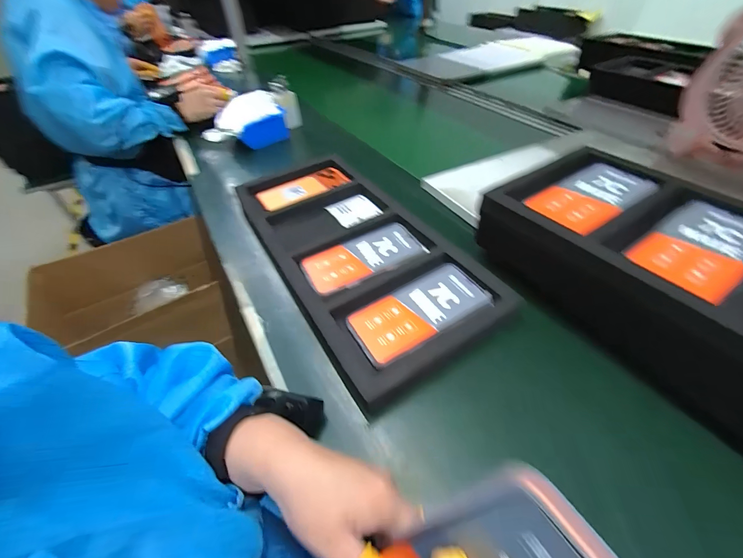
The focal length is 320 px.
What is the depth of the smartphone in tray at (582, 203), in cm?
39.1
